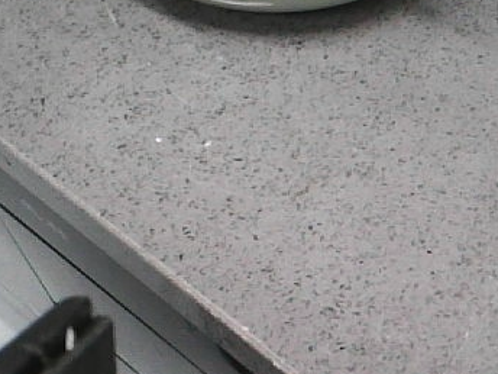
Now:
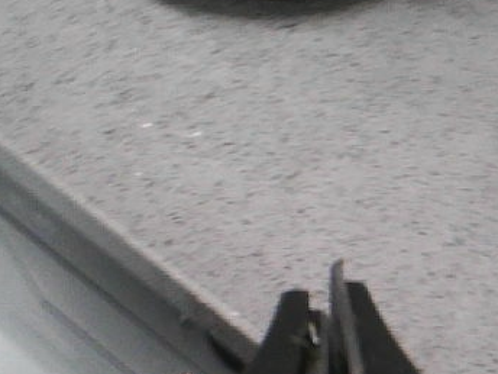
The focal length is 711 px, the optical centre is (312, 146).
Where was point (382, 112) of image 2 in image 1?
[390, 130]
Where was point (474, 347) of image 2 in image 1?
[480, 366]
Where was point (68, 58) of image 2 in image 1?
[81, 73]
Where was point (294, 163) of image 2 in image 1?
[303, 180]
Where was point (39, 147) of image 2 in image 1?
[54, 160]
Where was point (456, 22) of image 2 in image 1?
[463, 41]
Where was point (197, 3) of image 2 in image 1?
[208, 19]
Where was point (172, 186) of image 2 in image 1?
[183, 202]
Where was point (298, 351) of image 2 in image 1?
on the gripper
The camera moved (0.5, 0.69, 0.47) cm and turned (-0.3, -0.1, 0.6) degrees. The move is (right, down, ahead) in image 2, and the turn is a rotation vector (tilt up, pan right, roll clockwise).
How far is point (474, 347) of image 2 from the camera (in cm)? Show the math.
Same point in image 1: (480, 366)
Lens distortion: small
With the camera's turn undone = (480, 366) rotated by (0.3, 0.1, -0.6) degrees = (483, 360)
Disparity in y = 360 − 347 = 13 px
Pixels from centre = 360 − 146 = 214 px
Depth = (focal length × move down − pixels from centre × move ahead) / disparity = (711 × 0.69 − 214 × 0.47) / 13 = (490.59 − 100.58) / 13 = 390.01 / 13 = 30.0 cm
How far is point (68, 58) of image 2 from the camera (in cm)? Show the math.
Same point in image 1: (81, 73)
Lens distortion: small
With the camera's turn undone = (81, 73) rotated by (0.3, 0.1, -0.6) degrees = (81, 72)
Disparity in y = 72 − 58 = 14 px
Pixels from centre = 72 − 146 = -74 px
Depth = (focal length × move down − pixels from centre × move ahead) / disparity = (711 × 0.69 − (-74) × 0.47) / 14 = (490.59 − (-34.78)) / 14 = 525.37 / 14 = 37.5 cm
